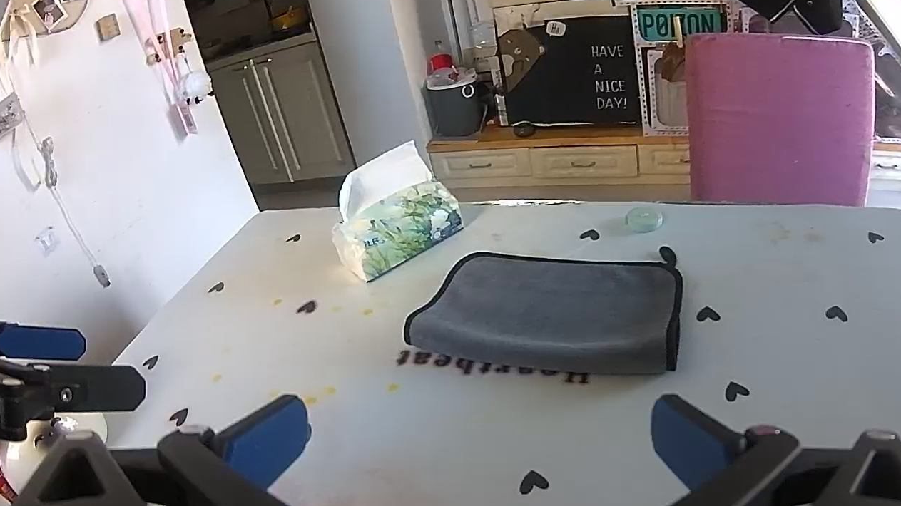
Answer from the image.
When carrying the floral tissue pack at (394, 209) past obstacles, does the arm need more clearance than with the chalkboard at (569, 70)?
(A) no (B) yes
A
Holding which one near the lens would still let the robot see more of the scene, the floral tissue pack at (394, 209) or the chalkboard at (569, 70)?
(A) the floral tissue pack (B) the chalkboard
A
Drag the pink cushion at (779, 112) horizontally toward the nearest side edge of the frame. Which of its sides is at the front, left or right?
(A) left (B) right
B
